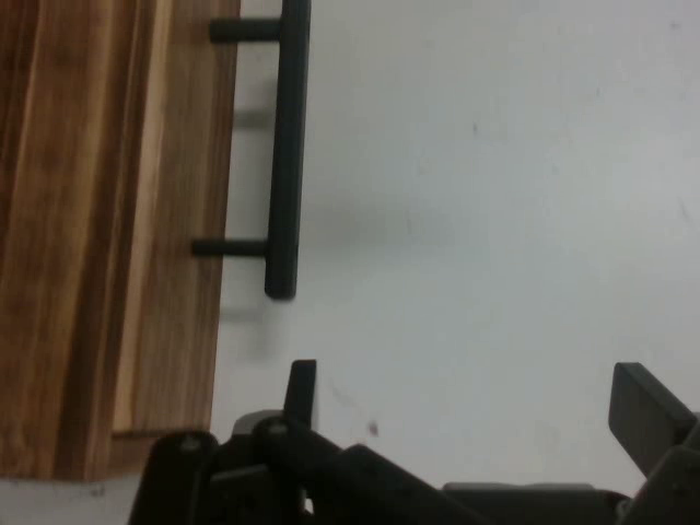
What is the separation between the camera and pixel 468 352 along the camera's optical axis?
1.260 ft

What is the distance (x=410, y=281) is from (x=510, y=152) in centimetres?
10.0

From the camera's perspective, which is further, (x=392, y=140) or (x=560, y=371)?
(x=392, y=140)

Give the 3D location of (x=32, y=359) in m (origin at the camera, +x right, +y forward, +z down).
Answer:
(-0.131, 0.274, 0.040)

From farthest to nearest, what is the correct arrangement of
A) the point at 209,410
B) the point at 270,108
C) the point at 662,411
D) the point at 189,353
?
the point at 270,108 → the point at 209,410 → the point at 189,353 → the point at 662,411

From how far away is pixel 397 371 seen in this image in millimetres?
387

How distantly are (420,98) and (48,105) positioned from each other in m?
0.219

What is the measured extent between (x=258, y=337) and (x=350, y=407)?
0.070 meters

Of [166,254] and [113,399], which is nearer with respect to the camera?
[113,399]

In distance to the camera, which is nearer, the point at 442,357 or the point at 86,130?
the point at 86,130

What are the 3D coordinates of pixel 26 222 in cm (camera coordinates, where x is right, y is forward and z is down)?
(-13.9, 28.6, -1.7)

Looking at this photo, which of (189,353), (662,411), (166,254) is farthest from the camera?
(189,353)

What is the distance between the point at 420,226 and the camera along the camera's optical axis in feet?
1.320

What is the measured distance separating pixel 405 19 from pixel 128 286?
260 mm

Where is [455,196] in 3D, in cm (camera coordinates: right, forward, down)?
(6.4, 40.4, -4.0)

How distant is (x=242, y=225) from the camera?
0.418 metres

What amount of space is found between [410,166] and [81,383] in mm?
230

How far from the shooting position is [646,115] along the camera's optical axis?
402 mm

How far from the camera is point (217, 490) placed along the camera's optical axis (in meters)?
0.115

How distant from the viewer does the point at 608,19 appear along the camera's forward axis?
0.417m

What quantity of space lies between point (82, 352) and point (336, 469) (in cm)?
19.8

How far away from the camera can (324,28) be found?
0.438 m

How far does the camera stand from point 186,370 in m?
0.348
